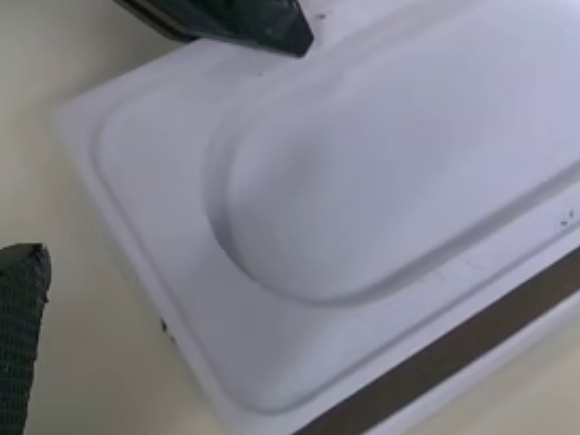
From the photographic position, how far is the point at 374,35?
203 mm

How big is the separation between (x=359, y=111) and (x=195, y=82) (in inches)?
1.55

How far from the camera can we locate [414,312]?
18.4 centimetres

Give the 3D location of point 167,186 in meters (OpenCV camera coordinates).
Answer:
(-0.027, -0.007, 0.182)

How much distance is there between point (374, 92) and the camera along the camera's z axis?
20.2cm

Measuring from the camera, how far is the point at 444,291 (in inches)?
7.34

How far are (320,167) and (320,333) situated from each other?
0.038 meters

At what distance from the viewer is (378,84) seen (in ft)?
0.665

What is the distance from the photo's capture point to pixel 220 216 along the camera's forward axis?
18.5 cm

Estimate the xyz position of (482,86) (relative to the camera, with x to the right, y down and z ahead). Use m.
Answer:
(0.047, -0.032, 0.207)

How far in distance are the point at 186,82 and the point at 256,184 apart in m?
0.028

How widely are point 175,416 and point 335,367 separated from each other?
0.119ft

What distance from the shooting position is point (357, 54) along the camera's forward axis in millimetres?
202

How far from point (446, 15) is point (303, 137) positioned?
0.051m

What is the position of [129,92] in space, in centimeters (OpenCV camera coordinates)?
(-3.6, -2.8, 18.7)

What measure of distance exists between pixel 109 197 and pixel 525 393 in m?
0.101

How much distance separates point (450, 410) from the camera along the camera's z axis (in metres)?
0.186

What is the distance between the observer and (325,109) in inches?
7.78
